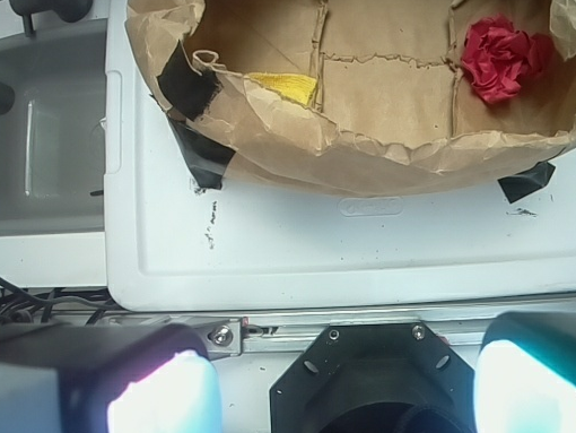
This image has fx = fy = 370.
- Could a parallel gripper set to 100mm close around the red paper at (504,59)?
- Yep
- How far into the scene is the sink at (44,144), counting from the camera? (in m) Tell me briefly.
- The z-distance from the camera to the sink at (44,144) is 0.337m.
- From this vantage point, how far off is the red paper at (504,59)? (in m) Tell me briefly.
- In camera coordinates, the red paper at (504,59) has a depth of 0.255m.
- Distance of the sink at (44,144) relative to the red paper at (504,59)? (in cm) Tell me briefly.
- Measured point to point, the red paper at (504,59) and the sink at (44,144) are 40.5cm apart.
